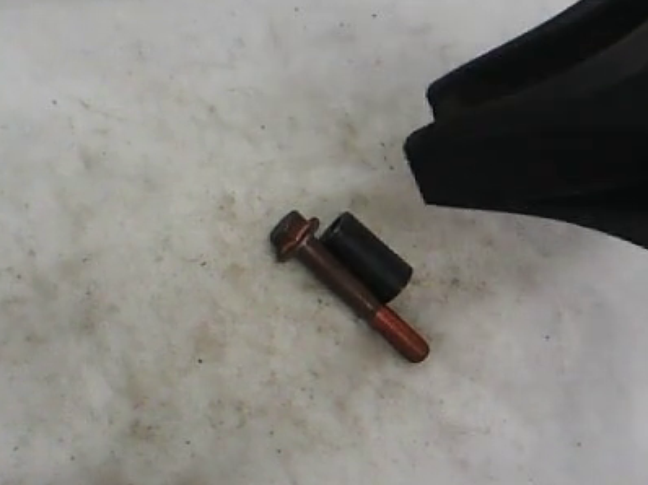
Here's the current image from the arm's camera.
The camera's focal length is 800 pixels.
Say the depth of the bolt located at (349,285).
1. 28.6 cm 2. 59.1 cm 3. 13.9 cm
1.
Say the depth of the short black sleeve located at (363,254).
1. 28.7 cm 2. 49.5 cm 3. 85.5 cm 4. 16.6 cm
1.
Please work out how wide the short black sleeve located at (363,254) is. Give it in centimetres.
1.6 cm.
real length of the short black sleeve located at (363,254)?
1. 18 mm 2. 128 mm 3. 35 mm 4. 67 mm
3.
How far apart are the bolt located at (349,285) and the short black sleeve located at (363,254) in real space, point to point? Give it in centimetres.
1.2 cm.
